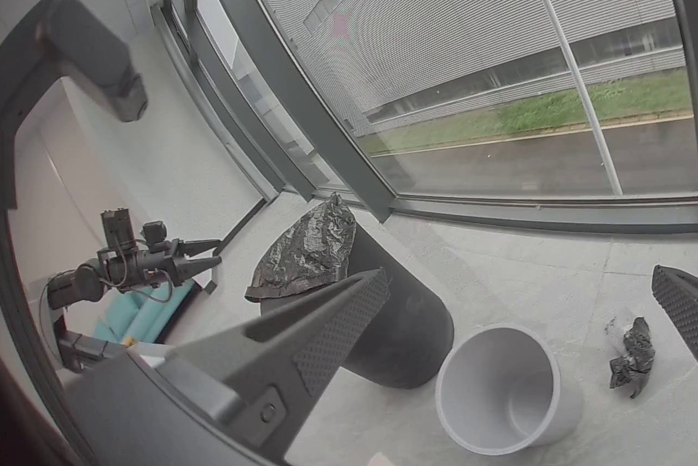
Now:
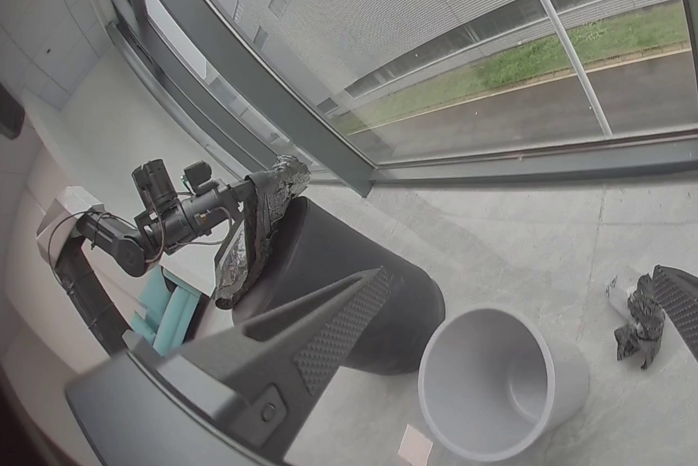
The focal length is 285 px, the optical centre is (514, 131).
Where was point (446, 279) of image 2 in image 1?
[458, 307]
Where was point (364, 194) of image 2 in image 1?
[382, 219]
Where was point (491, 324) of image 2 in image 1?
[506, 343]
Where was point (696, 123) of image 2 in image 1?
[696, 191]
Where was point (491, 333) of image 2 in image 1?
[503, 353]
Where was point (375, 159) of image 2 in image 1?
[396, 188]
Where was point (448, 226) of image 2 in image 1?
[463, 260]
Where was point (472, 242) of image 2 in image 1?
[486, 276]
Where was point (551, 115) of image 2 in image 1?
[571, 171]
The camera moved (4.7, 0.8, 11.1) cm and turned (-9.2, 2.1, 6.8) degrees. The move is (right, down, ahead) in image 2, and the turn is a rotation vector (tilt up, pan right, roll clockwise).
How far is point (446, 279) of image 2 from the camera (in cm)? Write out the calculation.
In image 1: (458, 307)
Lens distortion: too large to triangulate
Depth ≈ 75.0 cm
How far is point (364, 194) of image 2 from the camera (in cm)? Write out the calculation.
In image 1: (382, 219)
Lens distortion: too large to triangulate
Depth ≈ 131.3 cm
